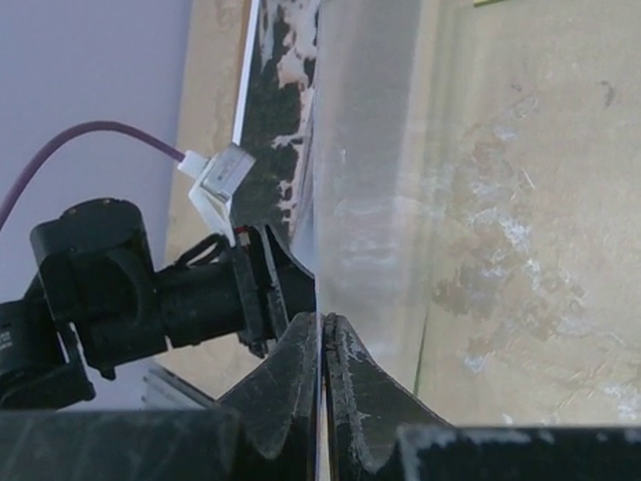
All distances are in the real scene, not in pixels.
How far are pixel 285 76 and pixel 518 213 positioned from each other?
0.328m

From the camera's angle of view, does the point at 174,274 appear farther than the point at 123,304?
Yes

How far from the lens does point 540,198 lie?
406 millimetres

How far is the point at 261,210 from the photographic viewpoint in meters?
0.667

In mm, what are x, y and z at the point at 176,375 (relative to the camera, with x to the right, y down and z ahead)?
(-195, 181, 818)

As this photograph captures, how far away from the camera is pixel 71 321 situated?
39.2 cm

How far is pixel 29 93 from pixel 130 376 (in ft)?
1.350

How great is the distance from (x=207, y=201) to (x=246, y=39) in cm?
33.6

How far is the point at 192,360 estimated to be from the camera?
30.81 inches

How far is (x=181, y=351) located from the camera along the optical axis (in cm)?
80.7

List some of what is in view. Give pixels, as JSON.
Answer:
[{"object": "clear pane", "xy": [377, 161]}]

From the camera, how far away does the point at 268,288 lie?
437mm

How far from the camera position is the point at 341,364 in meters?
0.106

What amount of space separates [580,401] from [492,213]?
0.461 ft

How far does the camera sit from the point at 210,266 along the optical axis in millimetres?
446

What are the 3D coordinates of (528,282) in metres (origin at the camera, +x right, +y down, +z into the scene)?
(0.143, 0.029, 0.411)

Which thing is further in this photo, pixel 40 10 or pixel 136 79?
pixel 136 79

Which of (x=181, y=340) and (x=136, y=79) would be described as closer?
(x=181, y=340)
